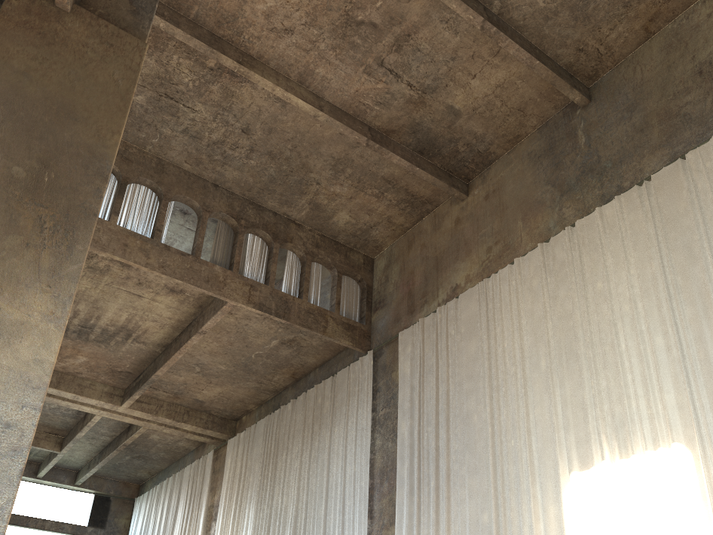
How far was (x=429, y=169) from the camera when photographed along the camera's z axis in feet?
46.7

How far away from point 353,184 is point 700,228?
7.65 metres

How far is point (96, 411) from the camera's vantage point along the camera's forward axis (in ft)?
63.3

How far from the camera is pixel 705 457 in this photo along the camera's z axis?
7741 mm

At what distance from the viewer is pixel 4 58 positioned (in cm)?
532

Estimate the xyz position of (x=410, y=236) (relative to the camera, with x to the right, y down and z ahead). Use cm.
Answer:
(129, -73, 1607)

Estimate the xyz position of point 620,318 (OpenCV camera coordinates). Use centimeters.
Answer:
(391, 75, 975)

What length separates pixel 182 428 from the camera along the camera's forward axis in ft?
65.9

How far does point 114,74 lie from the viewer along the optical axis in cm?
588

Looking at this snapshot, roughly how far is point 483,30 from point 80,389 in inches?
557

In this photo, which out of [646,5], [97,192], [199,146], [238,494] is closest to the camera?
[97,192]

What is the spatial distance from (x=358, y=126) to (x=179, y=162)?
13.4 ft

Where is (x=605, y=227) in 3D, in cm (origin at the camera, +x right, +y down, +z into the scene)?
(398, -62, 1071)

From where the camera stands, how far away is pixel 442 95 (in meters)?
13.0

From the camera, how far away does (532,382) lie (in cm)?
1061

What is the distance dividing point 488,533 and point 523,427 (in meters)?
1.78

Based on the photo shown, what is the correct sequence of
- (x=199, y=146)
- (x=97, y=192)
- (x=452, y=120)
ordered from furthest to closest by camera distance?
1. (x=199, y=146)
2. (x=452, y=120)
3. (x=97, y=192)

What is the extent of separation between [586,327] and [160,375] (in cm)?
1129

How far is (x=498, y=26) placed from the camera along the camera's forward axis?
11466 mm

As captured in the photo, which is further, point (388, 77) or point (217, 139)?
point (217, 139)

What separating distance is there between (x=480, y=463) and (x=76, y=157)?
815cm

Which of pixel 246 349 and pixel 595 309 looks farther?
pixel 246 349

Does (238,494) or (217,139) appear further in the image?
(238,494)
